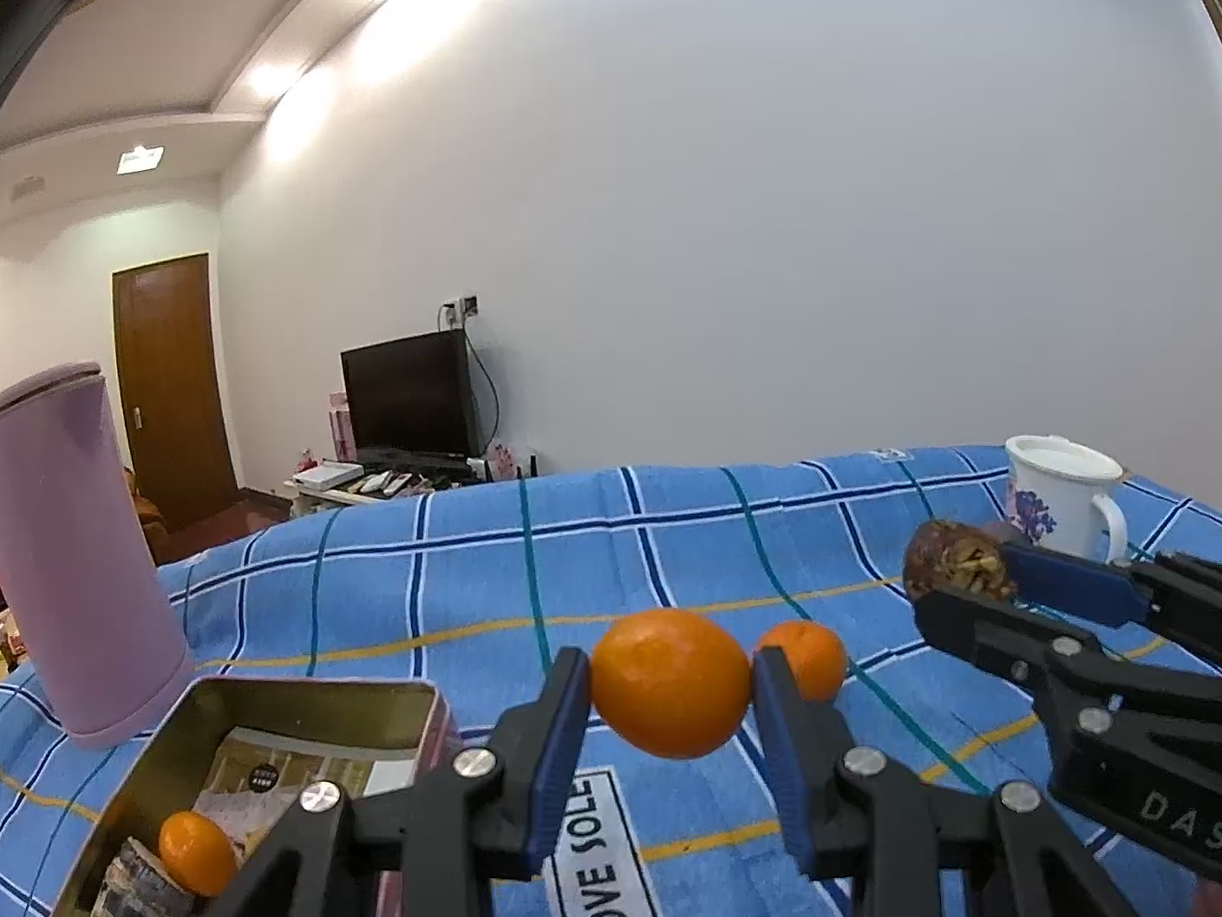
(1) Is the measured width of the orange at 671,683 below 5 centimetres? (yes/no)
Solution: yes
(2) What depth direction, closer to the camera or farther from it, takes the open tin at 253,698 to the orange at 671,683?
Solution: closer
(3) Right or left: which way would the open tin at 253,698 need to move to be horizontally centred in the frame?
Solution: right
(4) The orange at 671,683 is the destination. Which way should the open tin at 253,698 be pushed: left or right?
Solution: right
